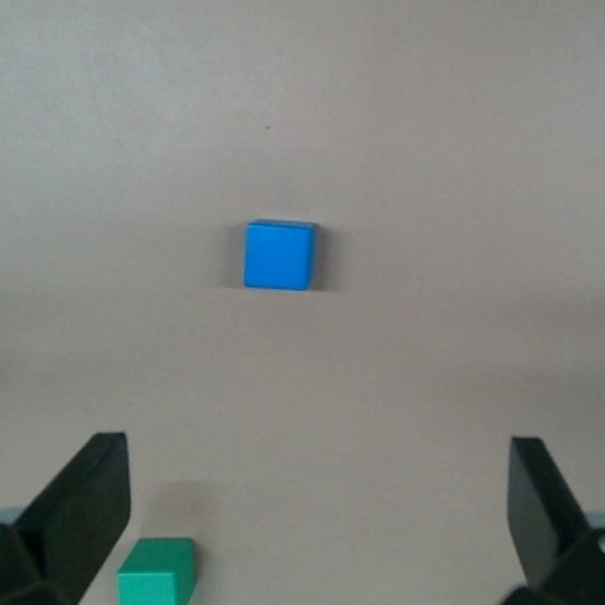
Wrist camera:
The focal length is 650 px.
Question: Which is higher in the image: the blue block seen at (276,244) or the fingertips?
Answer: the blue block seen at (276,244)

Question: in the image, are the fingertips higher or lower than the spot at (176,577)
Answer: higher

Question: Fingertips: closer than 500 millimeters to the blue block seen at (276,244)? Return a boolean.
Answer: true

